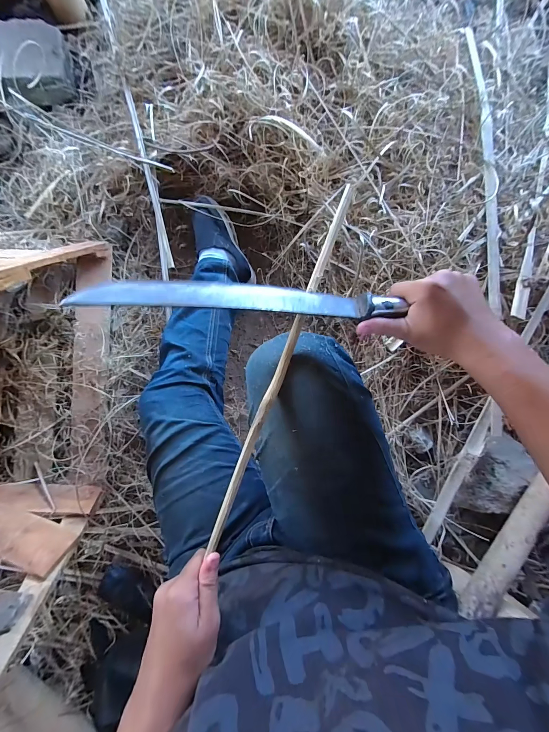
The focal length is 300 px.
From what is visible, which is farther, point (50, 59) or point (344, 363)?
point (50, 59)

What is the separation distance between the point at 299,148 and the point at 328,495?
743 mm

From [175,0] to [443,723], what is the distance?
128.1 cm

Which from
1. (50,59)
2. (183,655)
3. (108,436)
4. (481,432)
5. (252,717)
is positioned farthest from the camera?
(50,59)

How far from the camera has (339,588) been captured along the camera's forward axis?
32.3cm

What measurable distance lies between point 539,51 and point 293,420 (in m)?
1.41

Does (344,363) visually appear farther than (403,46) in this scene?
No

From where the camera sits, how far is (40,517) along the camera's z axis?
0.58 meters

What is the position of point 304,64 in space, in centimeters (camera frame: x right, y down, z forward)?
(7.1, -70.6, 70.2)

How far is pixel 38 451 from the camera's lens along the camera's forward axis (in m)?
0.67

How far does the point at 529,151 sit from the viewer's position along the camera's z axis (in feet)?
2.43

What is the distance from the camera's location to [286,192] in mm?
727

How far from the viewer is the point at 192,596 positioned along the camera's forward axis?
0.927ft

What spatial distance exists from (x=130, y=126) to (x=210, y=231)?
0.33m

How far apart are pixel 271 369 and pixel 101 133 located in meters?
0.86

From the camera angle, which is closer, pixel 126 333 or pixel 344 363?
pixel 344 363

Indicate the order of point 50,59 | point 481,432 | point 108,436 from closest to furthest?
point 481,432
point 108,436
point 50,59

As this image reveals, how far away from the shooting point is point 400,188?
2.223 feet

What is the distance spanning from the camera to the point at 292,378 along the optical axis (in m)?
0.32

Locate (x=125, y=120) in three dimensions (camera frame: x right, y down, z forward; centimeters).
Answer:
(-37.3, -61.5, 75.1)

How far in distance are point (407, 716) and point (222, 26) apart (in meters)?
1.15

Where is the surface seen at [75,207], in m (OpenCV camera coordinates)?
(-0.499, -0.399, 0.754)

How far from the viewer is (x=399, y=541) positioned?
36.7 cm
